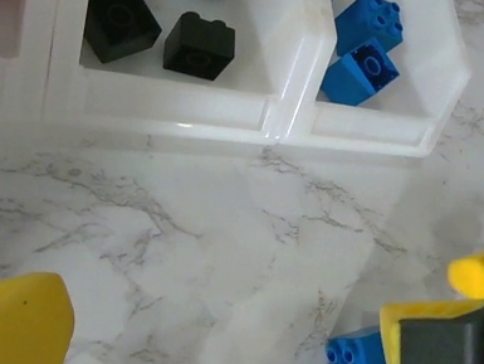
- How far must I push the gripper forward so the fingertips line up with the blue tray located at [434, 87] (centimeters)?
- Estimated 25 cm.
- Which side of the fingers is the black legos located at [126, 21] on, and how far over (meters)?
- From here, 0.10 m left.
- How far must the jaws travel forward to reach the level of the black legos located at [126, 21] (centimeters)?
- Something like 19 cm.
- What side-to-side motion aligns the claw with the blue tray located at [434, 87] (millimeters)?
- Just about 78 mm right.
